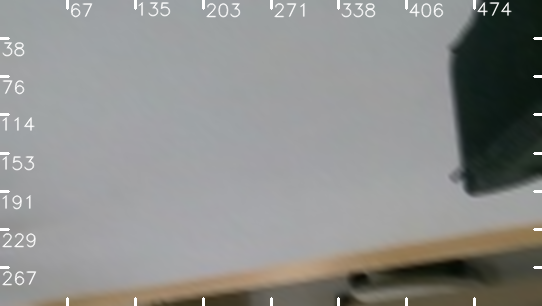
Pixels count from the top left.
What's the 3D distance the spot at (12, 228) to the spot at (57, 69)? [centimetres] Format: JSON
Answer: {"result_cm": 19.8}
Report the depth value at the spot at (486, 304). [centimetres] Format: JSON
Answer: {"result_cm": 142.8}
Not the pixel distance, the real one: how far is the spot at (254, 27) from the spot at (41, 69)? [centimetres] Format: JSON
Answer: {"result_cm": 9.9}
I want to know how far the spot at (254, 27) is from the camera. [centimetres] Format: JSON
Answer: {"result_cm": 25.6}
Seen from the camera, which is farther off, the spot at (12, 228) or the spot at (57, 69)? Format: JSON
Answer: {"result": "spot at (12, 228)"}
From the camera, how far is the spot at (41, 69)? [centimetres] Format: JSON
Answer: {"result_cm": 27.6}
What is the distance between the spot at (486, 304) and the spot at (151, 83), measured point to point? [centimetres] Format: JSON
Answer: {"result_cm": 132.4}
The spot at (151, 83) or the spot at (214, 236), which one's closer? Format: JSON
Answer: {"result": "spot at (151, 83)"}
